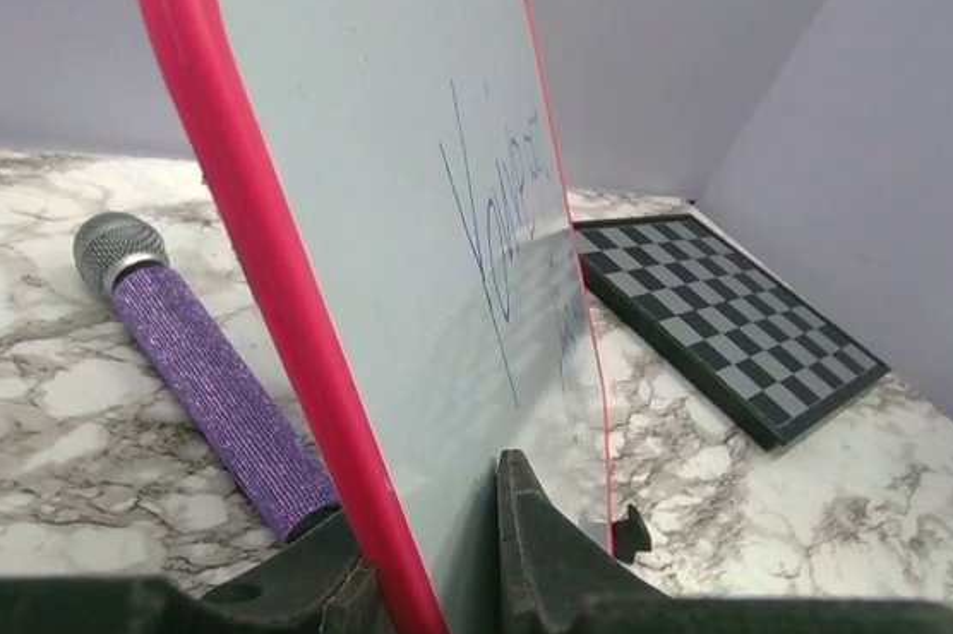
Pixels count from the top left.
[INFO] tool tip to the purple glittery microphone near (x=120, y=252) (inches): 12.0
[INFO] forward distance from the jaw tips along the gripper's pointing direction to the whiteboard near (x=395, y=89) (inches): 1.4
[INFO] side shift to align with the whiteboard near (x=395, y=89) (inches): 0.4 to the left
